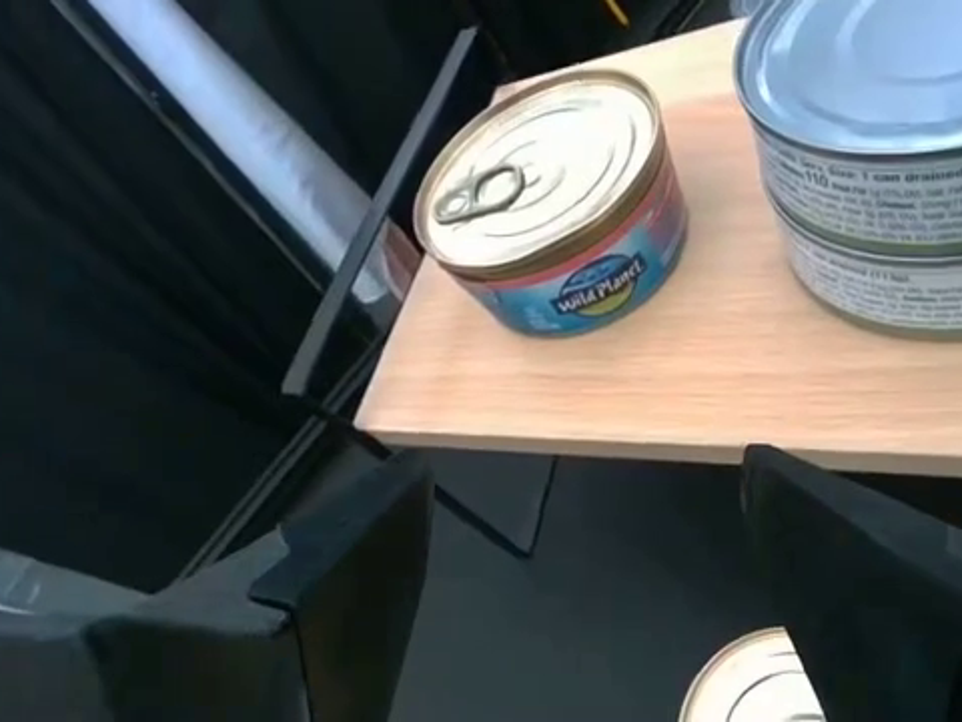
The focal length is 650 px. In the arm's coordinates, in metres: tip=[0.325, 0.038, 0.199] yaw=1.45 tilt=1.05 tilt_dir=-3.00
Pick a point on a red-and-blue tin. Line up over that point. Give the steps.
Red-and-blue tin: pixel (546, 201)
Going straight down, the gripper lands at: (750, 689)
Offset right in the image: about -0.014 m
Offset up in the image: about 0.105 m
Image right, in the arm's axes = (cos(yaw), sin(yaw)) = (cos(1.45), sin(1.45)) = (0.121, 0.993)
Image up, in the arm's axes = (-sin(yaw), cos(yaw)) = (-0.993, 0.121)
Move = offset right * image right + offset up * image up = -0.014 * (0.121, 0.993) + 0.105 * (-0.993, 0.121) = (-0.106, -0.001) m
New position = tip + move = (0.325, 0.038) + (-0.106, -0.001) = (0.219, 0.037) m
Length of the move = sqrt((-0.106)^2 + (-0.001)^2) = 0.106 m
Lined up to begin with (within 0.02 m)? 0.106 >= 0.02, so no
